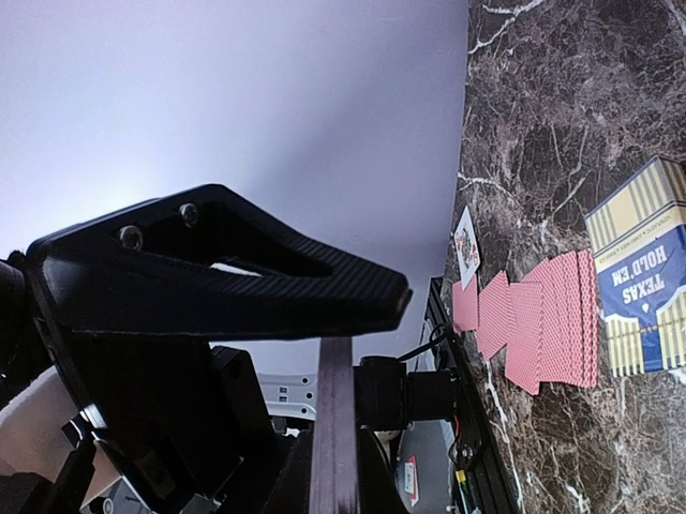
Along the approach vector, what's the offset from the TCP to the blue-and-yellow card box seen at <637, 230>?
Around 62 millimeters forward.
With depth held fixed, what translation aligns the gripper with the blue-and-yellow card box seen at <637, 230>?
About 141 millimeters to the right and 42 millimeters up.
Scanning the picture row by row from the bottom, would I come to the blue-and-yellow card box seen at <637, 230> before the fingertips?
No.
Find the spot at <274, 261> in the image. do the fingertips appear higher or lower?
In the image, the fingertips appear lower than the spot at <274, 261>.
